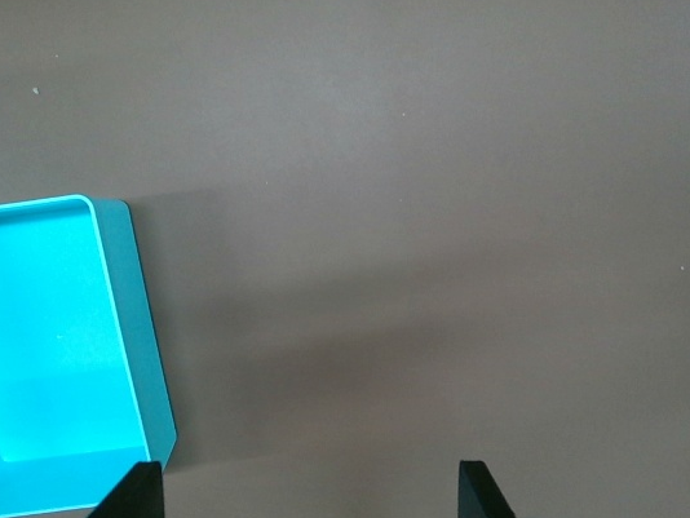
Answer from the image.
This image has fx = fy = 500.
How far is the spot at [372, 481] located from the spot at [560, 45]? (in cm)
approximately 55.3 centimeters
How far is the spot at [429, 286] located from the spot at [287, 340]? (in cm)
approximately 17.9 centimeters
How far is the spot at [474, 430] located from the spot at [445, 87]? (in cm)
approximately 40.9 centimeters
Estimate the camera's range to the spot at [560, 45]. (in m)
approximately 0.541 meters
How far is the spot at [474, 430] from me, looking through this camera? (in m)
approximately 0.616 meters
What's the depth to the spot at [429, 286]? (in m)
approximately 0.583 meters
